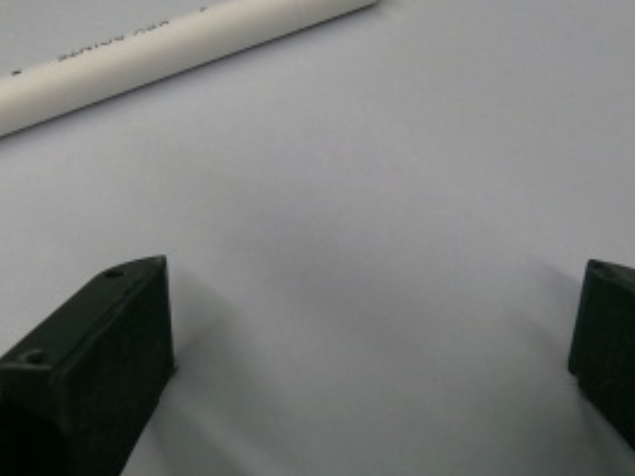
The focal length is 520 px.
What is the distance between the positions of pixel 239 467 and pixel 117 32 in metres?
0.121

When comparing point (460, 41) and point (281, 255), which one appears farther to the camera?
point (460, 41)

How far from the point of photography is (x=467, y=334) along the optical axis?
4.10 inches

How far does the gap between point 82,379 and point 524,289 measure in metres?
0.087

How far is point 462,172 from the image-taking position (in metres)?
0.123

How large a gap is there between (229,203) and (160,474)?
2.27 inches

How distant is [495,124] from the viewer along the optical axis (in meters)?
0.130

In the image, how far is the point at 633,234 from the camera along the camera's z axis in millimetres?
115

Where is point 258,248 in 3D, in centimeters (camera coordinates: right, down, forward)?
(-1.3, 0.2, 11.4)

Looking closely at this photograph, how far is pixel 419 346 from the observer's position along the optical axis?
0.338 feet

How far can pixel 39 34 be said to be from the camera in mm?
146

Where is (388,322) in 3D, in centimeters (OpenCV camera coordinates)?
(1.5, 1.7, 10.5)

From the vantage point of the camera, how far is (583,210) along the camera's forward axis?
118 mm

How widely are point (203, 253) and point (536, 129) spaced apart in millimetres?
87

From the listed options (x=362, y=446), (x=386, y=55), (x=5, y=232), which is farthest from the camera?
(x=386, y=55)

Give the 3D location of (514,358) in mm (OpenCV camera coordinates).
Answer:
(39, 24, 102)

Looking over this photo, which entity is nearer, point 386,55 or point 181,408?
point 181,408

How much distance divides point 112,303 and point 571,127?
11.6 cm

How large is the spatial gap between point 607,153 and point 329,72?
73mm

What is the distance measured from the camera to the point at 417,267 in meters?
0.111

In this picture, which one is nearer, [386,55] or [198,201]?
[198,201]

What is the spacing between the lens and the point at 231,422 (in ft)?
0.315

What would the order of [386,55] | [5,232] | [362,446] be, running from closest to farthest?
[362,446] → [5,232] → [386,55]
